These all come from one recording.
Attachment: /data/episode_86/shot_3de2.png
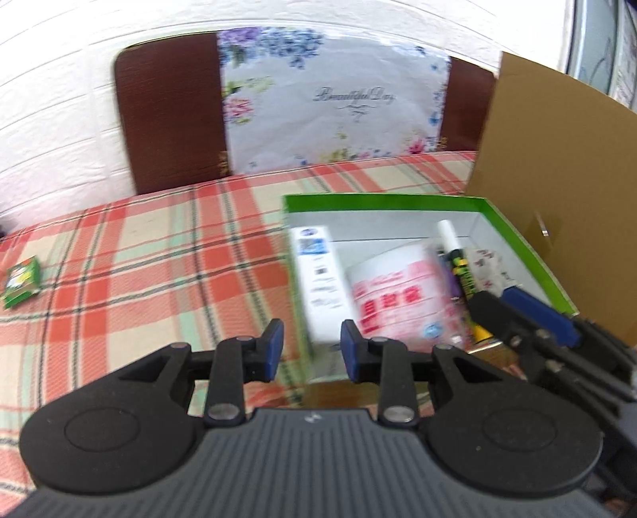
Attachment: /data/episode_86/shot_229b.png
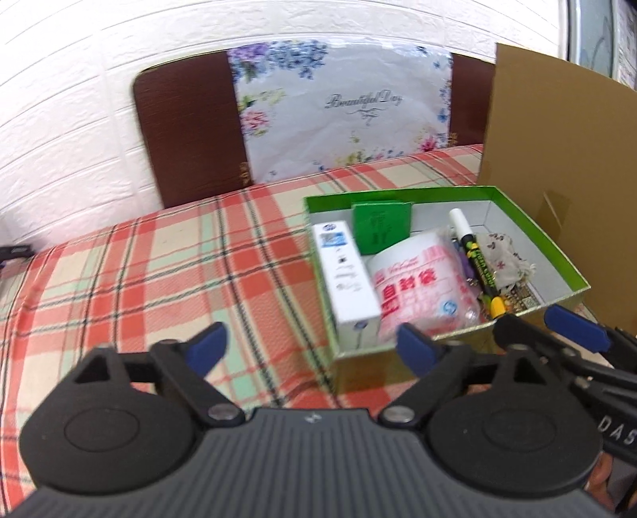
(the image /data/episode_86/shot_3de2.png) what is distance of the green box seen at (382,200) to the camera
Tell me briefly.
Close to 33.0 cm.
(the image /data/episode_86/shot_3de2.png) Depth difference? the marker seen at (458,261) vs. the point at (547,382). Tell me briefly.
It's 18.0 cm farther away.
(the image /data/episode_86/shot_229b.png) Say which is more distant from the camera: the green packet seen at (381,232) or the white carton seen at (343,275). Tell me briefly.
The green packet.
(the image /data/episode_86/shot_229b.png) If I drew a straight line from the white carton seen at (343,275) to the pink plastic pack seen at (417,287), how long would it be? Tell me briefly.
The distance is about 6.2 cm.
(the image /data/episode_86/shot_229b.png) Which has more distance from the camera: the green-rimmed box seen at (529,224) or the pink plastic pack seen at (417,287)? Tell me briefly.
It's the green-rimmed box.
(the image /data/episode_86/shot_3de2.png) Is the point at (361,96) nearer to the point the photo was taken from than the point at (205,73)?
Nope
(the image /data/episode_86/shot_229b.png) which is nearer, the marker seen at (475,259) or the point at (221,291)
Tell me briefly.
The nearer one is the marker seen at (475,259).
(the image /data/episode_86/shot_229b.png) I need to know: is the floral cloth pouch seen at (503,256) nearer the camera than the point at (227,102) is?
Yep
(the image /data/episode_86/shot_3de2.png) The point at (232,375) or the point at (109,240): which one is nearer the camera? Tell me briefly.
Going with the point at (232,375).
